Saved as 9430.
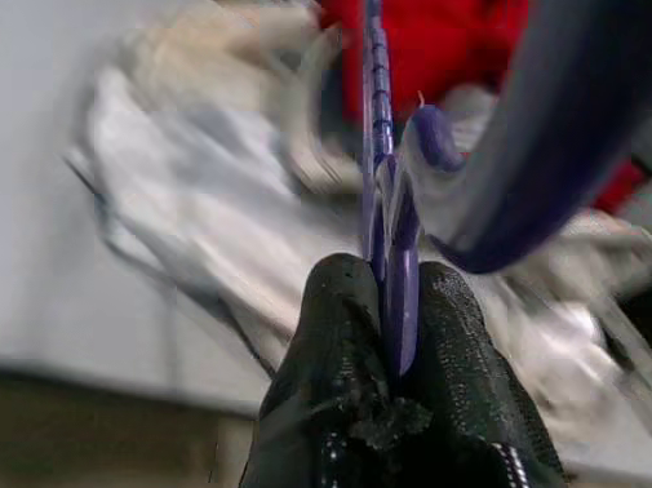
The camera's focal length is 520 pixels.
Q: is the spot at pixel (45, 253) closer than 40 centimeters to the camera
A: Yes
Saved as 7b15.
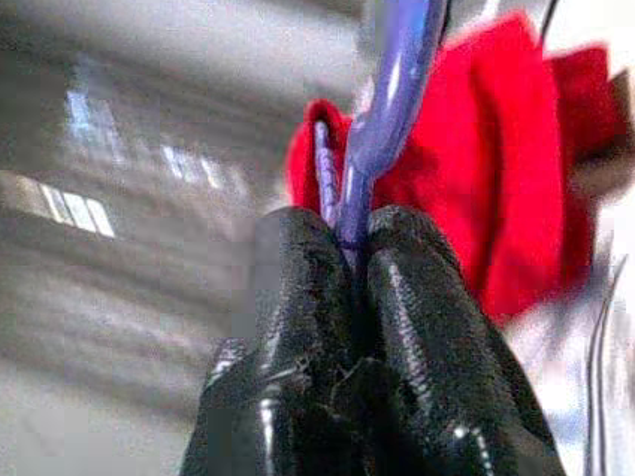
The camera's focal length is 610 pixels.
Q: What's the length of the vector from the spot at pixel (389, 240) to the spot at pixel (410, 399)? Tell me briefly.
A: About 2.4 centimeters.
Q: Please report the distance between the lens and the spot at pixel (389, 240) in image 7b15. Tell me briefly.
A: Depth: 8.1 centimeters.
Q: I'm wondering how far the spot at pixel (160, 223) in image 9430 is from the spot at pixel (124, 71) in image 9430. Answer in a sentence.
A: It comes to 13.7 centimeters.
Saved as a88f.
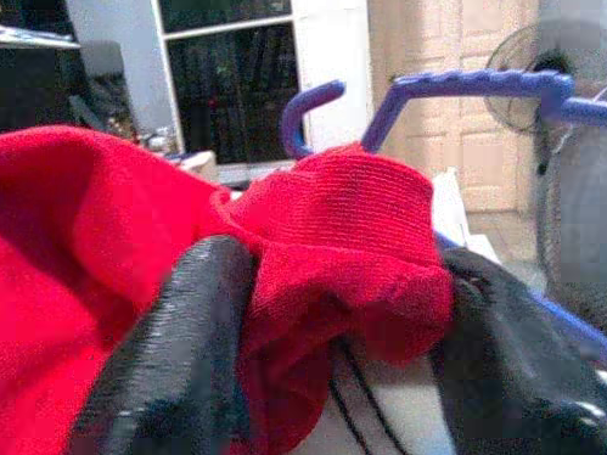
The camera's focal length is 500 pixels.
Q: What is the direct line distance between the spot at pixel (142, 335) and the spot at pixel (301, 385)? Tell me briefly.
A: Straight line: 4.2 centimeters.
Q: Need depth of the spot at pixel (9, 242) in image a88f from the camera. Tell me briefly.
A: 11.1 centimeters.
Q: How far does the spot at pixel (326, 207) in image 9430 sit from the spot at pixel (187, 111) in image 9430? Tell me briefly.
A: Somewhere around 12.8 centimeters.
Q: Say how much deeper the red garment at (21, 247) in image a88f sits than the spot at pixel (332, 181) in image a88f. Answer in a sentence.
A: The red garment at (21, 247) in image a88f sits 2.3 centimeters further back.
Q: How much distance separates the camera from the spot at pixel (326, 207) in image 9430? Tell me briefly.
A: 28.4 centimeters, roughly.
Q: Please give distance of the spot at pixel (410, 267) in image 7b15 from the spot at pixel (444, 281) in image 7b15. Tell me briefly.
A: Best guess: 0.5 centimeters.
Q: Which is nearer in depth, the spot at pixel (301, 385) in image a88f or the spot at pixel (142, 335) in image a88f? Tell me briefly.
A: Looks like the spot at pixel (142, 335) in image a88f.
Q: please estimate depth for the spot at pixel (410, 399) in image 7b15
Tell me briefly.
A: 6.3 centimeters, roughly.
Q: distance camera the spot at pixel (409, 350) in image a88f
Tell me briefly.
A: Approximately 8.5 centimeters.
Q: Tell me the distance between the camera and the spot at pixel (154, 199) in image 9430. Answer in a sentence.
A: Its depth is about 26.7 centimeters.
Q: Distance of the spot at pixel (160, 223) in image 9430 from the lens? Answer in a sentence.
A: It's 25.7 centimeters away.
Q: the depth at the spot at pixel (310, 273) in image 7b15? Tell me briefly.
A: Somewhere near 7.2 centimeters.
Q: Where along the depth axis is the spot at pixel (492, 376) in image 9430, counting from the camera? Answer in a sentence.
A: It's roughly 6.2 centimeters from the lens.
